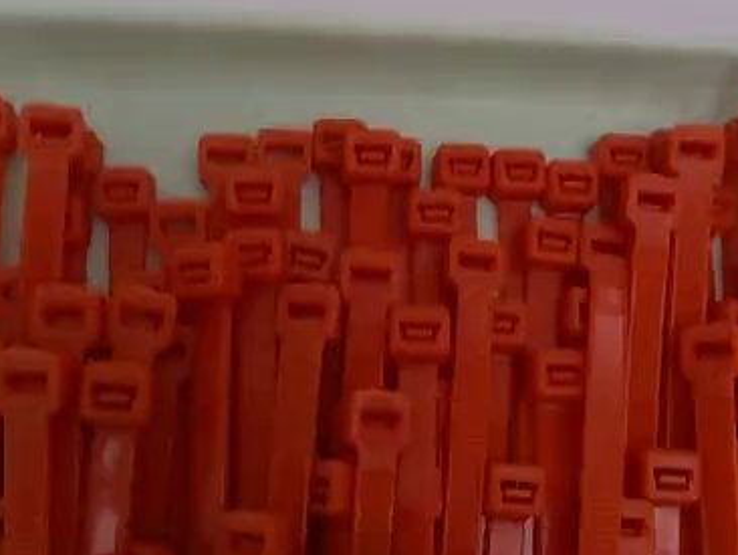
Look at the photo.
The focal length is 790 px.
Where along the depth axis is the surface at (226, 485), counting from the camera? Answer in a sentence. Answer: In camera coordinates, the surface at (226, 485) has a depth of 11.1 centimetres.
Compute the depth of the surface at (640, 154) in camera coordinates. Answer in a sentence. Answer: By my estimate, the surface at (640, 154) is 13.8 centimetres from the camera.
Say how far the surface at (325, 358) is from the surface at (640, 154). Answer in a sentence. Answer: The straight-line distance between the surface at (325, 358) and the surface at (640, 154) is 6.6 centimetres.
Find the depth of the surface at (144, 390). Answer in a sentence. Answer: The range from the camera to the surface at (144, 390) is 10.5 centimetres.
